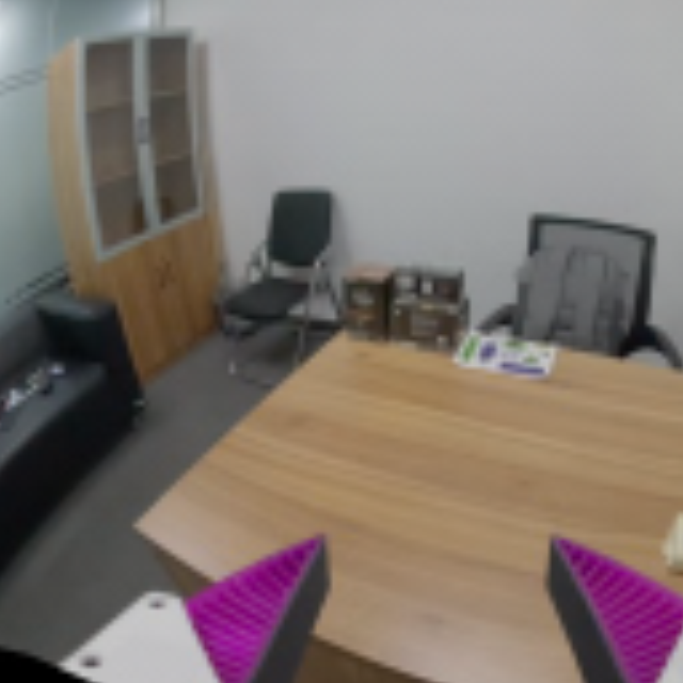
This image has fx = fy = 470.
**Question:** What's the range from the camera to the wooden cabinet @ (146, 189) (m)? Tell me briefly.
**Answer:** Estimated at 2.08 metres.

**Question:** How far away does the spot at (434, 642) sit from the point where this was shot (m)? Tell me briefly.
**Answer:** 0.42 metres from the camera.

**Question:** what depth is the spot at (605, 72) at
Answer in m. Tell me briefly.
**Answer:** 1.35 metres or so.

